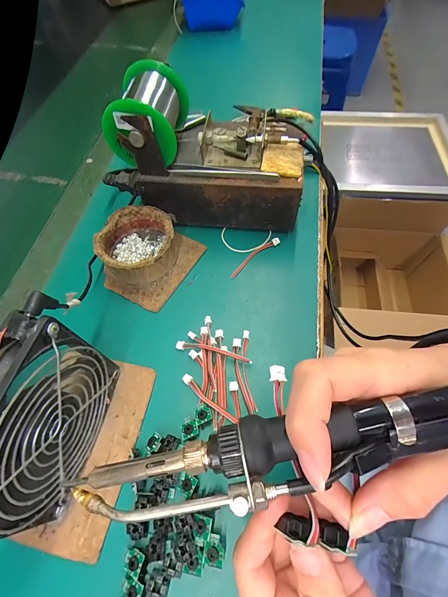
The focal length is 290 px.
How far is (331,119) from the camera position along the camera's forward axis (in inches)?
42.35

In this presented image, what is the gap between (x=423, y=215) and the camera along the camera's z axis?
0.92 m

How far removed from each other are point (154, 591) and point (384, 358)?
22.2 cm

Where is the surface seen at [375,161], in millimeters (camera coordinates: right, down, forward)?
(516, -466, 981)

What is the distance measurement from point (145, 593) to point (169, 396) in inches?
5.13

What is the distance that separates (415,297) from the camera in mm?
1162

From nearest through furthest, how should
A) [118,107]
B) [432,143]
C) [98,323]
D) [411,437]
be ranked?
[411,437] → [118,107] → [98,323] → [432,143]

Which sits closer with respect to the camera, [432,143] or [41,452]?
[41,452]

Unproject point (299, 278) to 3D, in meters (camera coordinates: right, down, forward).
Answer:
(0.085, -0.022, 0.324)

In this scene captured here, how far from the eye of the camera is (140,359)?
0.28 metres

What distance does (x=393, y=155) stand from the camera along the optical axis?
3.254ft

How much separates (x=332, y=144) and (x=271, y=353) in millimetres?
989

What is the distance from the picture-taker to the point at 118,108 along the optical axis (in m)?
0.26

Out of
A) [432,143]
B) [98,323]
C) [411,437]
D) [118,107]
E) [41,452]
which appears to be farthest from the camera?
[432,143]

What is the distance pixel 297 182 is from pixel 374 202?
0.73 metres

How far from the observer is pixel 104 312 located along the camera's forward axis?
31.1 centimetres

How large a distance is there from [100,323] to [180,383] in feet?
0.36

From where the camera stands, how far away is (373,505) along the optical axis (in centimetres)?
11.7

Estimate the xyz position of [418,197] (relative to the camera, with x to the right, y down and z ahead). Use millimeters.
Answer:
(593, -307, 877)

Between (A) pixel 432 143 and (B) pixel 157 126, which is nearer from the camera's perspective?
(B) pixel 157 126

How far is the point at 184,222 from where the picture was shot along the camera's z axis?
0.36 metres

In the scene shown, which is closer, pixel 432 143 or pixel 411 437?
pixel 411 437

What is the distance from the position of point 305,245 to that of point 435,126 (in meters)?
1.11
